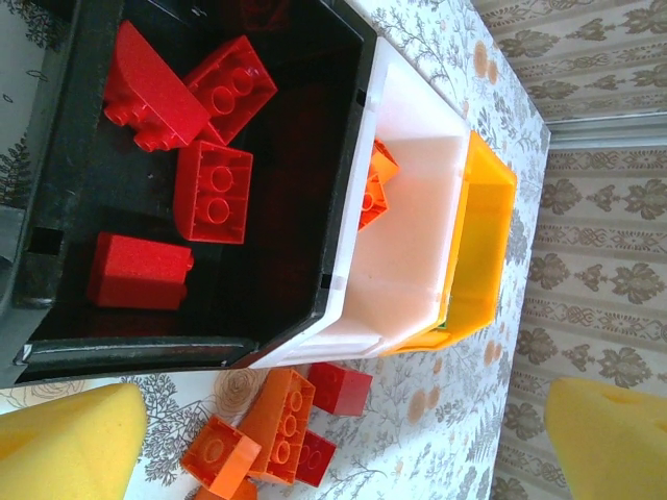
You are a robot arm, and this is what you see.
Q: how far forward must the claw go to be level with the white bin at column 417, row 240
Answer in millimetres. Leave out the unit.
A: 198
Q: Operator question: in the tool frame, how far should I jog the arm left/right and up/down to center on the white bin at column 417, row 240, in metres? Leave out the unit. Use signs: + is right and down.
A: [0.055, 0.049]
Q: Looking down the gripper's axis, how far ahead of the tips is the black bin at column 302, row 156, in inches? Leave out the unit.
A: 5.3
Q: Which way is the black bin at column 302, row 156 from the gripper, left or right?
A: left
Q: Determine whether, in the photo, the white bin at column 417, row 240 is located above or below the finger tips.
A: above
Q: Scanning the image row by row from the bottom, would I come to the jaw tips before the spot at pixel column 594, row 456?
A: no
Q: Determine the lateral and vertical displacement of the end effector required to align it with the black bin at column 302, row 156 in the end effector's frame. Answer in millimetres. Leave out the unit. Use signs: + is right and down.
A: [-20, -25]
